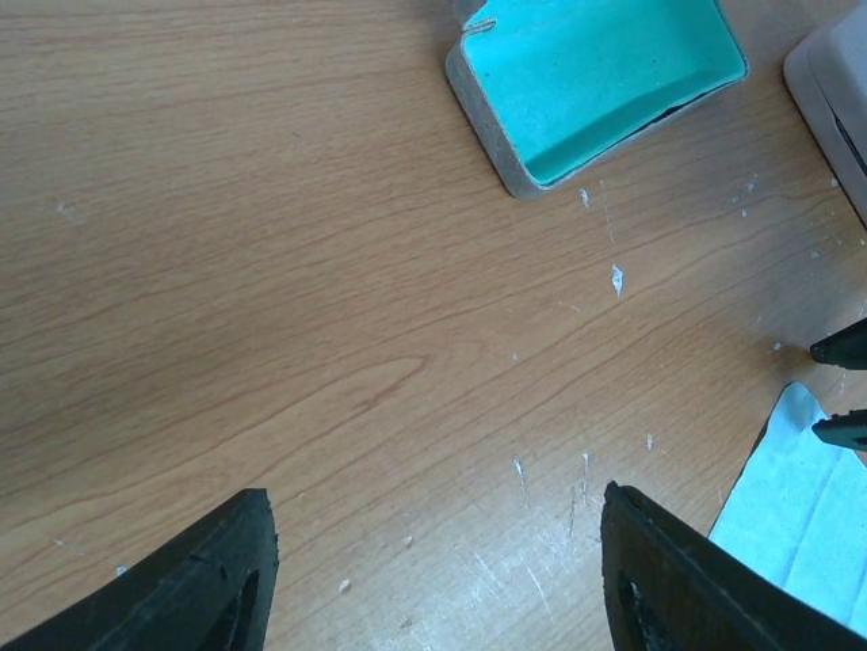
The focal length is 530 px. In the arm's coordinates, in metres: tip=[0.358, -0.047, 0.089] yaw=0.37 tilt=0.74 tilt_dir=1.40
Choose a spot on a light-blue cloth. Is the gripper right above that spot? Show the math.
Light-blue cloth: pixel (793, 518)
Going straight down, the gripper lands at: (328, 480)
Gap right in the picture ~ 0.231 m
Gap up in the picture ~ -0.030 m
Picture right, in the arm's axes = (cos(yaw), sin(yaw)) = (cos(0.37), sin(0.37)) = (0.932, 0.362)
Picture up, in the arm's axes = (-sin(yaw), cos(yaw)) = (-0.362, 0.932)
Move = gap right * picture right + gap up * picture up = 0.231 * (0.932, 0.362) + (-0.030) * (-0.362, 0.932) = (0.226, 0.056) m
Target = tip + move = (0.358, -0.047) + (0.226, 0.056) = (0.584, 0.009) m
Distance to move = sqrt(0.226**2 + 0.056**2) = 0.233 m
Lined up (within 0.02 m)? 0.233 >= 0.02, so no
